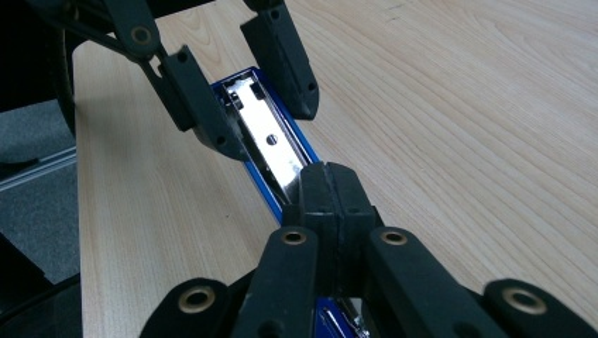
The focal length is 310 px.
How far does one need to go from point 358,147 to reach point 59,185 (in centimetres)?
123.1

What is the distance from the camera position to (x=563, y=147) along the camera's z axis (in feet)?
0.590

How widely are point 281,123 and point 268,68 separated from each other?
26mm

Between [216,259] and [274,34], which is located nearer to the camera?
[274,34]

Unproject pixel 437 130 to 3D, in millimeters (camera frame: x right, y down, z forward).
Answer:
(91, -25, 199)

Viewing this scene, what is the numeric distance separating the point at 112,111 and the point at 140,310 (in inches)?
6.71

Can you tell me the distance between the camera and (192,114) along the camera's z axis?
9.9 cm

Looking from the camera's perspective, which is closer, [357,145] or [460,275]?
[460,275]

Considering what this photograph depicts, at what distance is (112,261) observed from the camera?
0.532 ft

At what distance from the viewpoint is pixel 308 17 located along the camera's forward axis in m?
0.317

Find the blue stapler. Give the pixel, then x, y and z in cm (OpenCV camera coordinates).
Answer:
[272, 151], at (-0.8, -0.6, 10.0)

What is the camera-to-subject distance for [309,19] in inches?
12.42

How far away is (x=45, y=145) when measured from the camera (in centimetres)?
119.2

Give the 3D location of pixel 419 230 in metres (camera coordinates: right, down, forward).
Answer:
(0.062, 0.031, 0.156)

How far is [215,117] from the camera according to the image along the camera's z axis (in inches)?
3.92

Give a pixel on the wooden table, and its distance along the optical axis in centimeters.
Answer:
[457,120], 20.3 centimeters

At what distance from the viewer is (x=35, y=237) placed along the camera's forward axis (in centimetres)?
93.3

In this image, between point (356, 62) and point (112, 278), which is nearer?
point (112, 278)

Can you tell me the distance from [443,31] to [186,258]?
0.279 meters
